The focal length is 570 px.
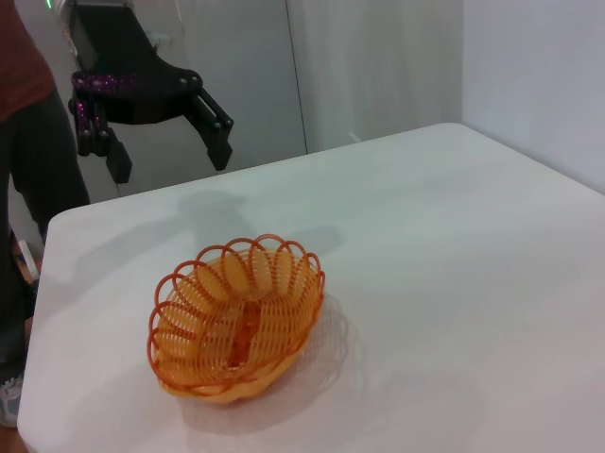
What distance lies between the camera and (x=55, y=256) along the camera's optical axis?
2.173ft

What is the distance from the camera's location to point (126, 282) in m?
0.597

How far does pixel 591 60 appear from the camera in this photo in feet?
2.029

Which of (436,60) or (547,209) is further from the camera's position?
(436,60)

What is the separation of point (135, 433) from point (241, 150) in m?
1.867

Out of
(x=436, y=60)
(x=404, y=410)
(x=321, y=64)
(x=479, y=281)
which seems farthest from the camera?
(x=321, y=64)

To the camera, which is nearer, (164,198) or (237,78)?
(164,198)

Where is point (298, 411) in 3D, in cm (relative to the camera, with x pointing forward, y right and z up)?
(42.0, -0.8, -13.4)

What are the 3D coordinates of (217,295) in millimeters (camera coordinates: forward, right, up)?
(517, -82, -61)

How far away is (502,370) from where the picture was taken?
0.438 meters

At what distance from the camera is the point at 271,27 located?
2.001m

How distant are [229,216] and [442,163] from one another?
0.985 ft

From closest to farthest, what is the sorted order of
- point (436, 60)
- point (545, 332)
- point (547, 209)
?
1. point (545, 332)
2. point (547, 209)
3. point (436, 60)

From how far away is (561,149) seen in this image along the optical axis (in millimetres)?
701

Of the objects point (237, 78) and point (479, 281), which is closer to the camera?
point (479, 281)

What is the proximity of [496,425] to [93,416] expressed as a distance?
0.294 m

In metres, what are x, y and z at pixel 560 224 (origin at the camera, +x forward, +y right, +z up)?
(0.613, 0.266, 0.005)

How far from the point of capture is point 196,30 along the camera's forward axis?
77.64 inches

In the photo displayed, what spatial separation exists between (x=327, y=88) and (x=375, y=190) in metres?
1.086

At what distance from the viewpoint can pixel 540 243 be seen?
0.584 metres

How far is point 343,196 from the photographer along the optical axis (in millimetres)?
724

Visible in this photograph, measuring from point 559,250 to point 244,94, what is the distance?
1697mm

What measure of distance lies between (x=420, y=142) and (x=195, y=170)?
155.2 centimetres
